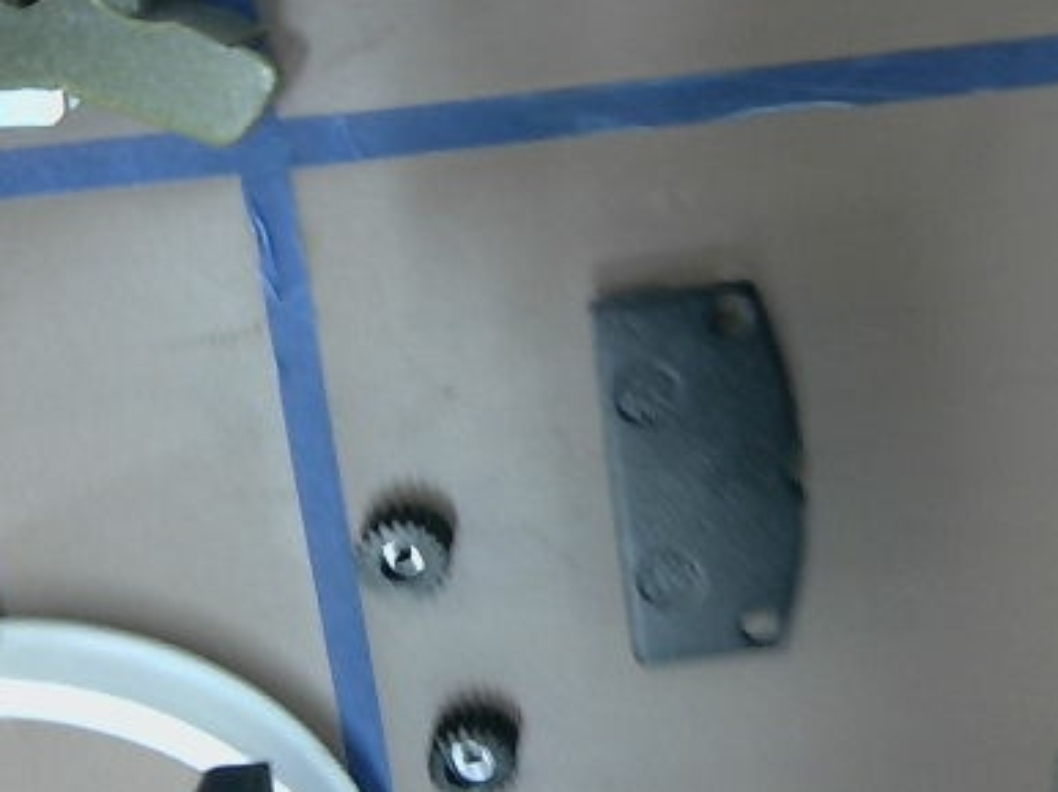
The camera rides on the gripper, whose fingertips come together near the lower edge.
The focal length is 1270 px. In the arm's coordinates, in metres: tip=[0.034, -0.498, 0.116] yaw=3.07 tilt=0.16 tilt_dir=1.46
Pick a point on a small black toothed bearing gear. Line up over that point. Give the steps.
Small black toothed bearing gear: pixel (404, 541)
Where the gripper would land: (619, 451)
Offset right in the picture: about -0.048 m
Offset up in the picture: about -0.024 m
Picture right, in the arm's axes = (cos(yaw), sin(yaw)) = (cos(3.07), sin(3.07)) = (-0.997, 0.072)
Picture up, in the arm's axes = (-sin(yaw), cos(yaw)) = (-0.072, -0.997)
Move = offset right * picture right + offset up * picture up = -0.048 * (-0.997, 0.072) + (-0.024) * (-0.072, -0.997) = (0.050, 0.020) m
New position = tip + move = (0.034, -0.498) + (0.050, 0.020) = (0.084, -0.478) m
Length of the move = sqrt(0.050^2 + 0.020^2) = 0.054 m
Lined up before moving (within 0.02 m)? 0.054 >= 0.02, so no
